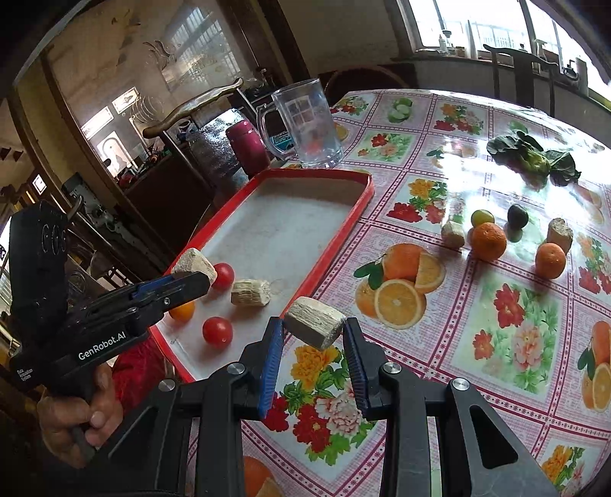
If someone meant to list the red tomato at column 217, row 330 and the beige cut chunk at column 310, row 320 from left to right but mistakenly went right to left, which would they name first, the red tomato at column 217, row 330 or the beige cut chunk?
The beige cut chunk
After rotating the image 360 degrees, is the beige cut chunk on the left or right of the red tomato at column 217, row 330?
Right
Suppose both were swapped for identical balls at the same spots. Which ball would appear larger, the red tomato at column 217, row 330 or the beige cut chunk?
The beige cut chunk
